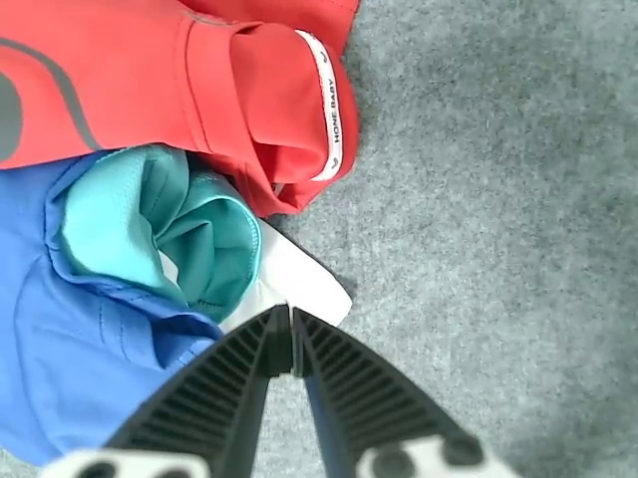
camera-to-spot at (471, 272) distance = 9.5 inches
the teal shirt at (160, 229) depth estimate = 7.5 inches
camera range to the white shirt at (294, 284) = 10.0 inches
